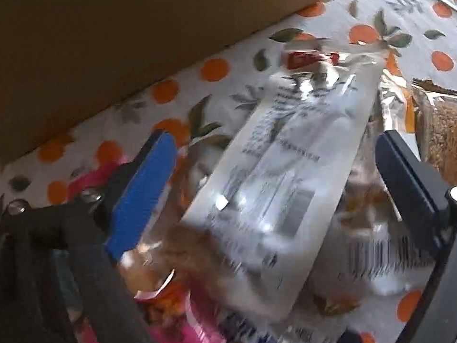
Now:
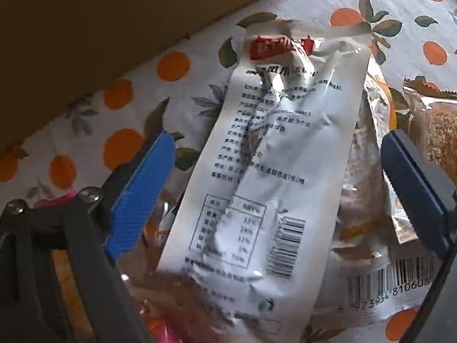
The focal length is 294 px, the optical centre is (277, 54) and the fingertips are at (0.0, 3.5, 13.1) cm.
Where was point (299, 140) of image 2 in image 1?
[318, 125]
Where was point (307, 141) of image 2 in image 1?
[325, 127]
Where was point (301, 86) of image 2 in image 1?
[325, 87]
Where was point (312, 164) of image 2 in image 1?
[327, 146]
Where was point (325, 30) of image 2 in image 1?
[350, 47]
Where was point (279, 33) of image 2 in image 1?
[312, 48]
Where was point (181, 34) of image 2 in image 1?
[223, 44]
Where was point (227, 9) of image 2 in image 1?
[261, 25]
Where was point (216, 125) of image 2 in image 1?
[250, 118]
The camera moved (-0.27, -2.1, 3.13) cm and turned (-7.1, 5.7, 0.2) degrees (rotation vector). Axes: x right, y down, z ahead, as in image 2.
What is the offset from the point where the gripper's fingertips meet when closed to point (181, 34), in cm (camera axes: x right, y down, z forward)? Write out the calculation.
Match in image 1: (223, 44)
Lens distortion: small
With the camera's turn undone = (223, 44) rotated by (7.1, -5.7, -0.2) degrees = (191, 7)
Parallax in y = 7 - 34 = -27 px
Pixels from centre = 7 - 54 = -47 px
Depth = (focal length · move down - pixels from centre · move ahead) / parallax = (294 · (-2.1) - (-47) · 3.13) / (-27) = (-617.4 - (-147.11)) / (-27) = -470.29 / (-27) = 17.4 cm
Right of the camera ≈ -5.9 cm
Down from the camera ≈ -1.3 cm
Offset = (right, down, depth) - fingertips = (-5.9, -1.3, 17.4) - (0.0, 3.5, 13.1) = (-5.9, -4.8, 4.3) cm
Between the fingers? no
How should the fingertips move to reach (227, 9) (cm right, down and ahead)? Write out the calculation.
Match in image 1: (261, 25)
Lens distortion: small
With the camera's turn undone = (261, 25) rotated by (7.1, -5.7, -0.2) degrees = (231, -13)
Parallax in y = -13 - 9 = -22 px
Pixels from centre = -13 - 54 = -67 px
Depth = (focal length · move down - pixels from centre · move ahead) / parallax = (294 · (-2.1) - (-67) · 3.13) / (-22) = (-617.4 - (-209.71)) / (-22) = -407.69 / (-22) = 18.5 cm
Right of the camera = (x - centre x) · depth / focal length = (227 - 277) · 18.5 / 294 = -3.1 cm
Down from the camera = (y - centre y) · depth / focal length = (9 - 54) · 18.5 / 294 = -2.8 cm
Offset = (right, down, depth) - fingertips = (-3.1, -2.8, 18.5) - (0.0, 3.5, 13.1) = (-3.1, -6.3, 5.4) cm
Between the fingers? no
